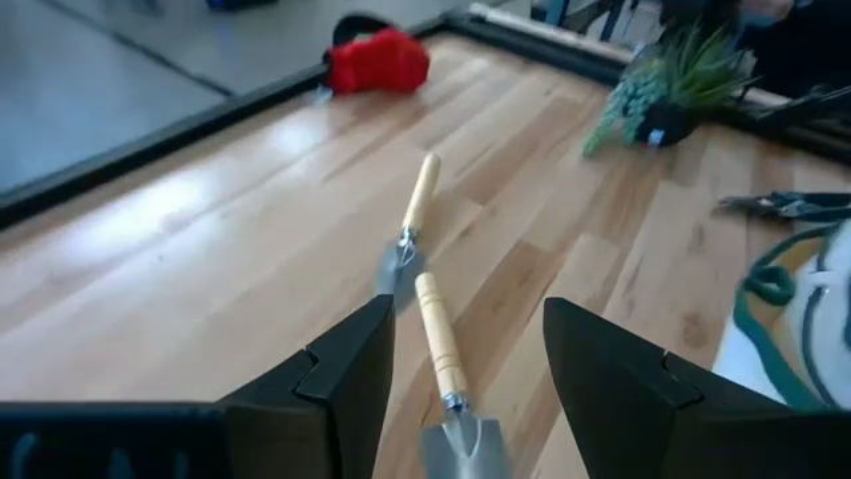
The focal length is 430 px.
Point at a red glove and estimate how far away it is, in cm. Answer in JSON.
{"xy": [382, 61], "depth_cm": 52.3}
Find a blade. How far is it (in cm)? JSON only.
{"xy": [462, 445], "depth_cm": 24.0}
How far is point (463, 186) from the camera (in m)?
0.427
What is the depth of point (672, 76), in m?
0.467
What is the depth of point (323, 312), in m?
0.304
